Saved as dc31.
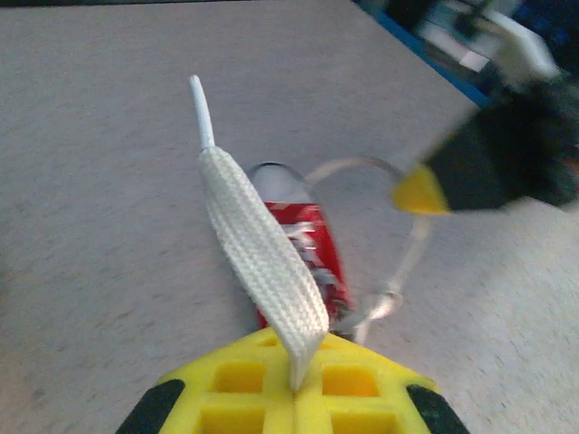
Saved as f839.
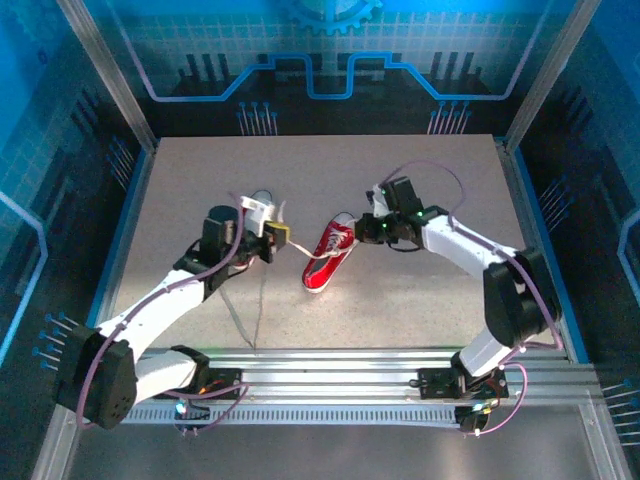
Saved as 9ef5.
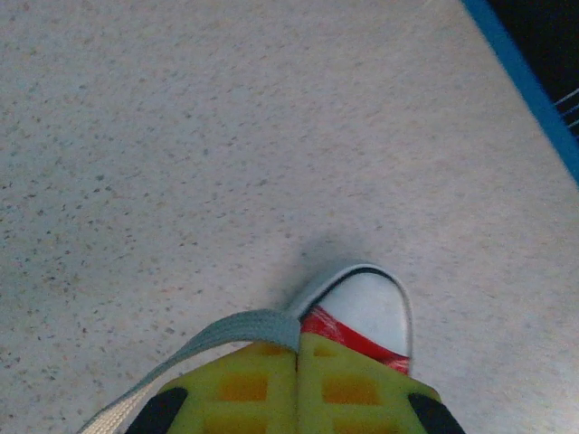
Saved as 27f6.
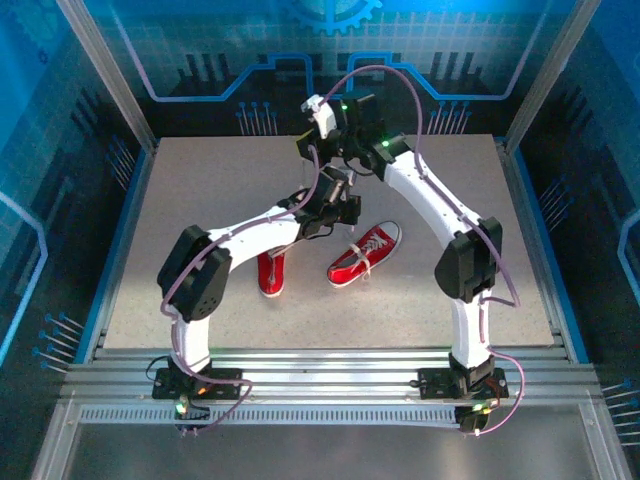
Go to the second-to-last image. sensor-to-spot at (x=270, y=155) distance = 274 millimeters
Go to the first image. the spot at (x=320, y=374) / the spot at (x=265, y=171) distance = 267 millimeters
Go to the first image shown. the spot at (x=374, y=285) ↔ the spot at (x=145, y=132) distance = 268 millimeters
